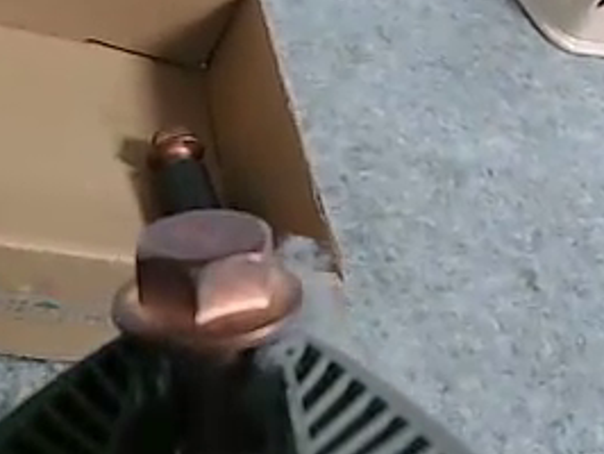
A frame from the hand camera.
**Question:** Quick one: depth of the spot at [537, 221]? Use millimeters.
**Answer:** Looking through the camera, the spot at [537, 221] is about 442 millimeters away.

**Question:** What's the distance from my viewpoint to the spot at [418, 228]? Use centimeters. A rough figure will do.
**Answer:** The distance from the camera to the spot at [418, 228] is 40 centimeters.

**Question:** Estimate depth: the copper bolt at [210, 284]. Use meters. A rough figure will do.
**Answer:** From the lens, the copper bolt at [210, 284] is about 0.11 meters away.

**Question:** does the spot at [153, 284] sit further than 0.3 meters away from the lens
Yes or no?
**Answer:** No.

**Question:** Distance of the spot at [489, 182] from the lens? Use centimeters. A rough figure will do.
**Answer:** Looking through the camera, the spot at [489, 182] is about 44 centimeters away.

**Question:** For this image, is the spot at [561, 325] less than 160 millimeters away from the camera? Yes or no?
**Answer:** No.

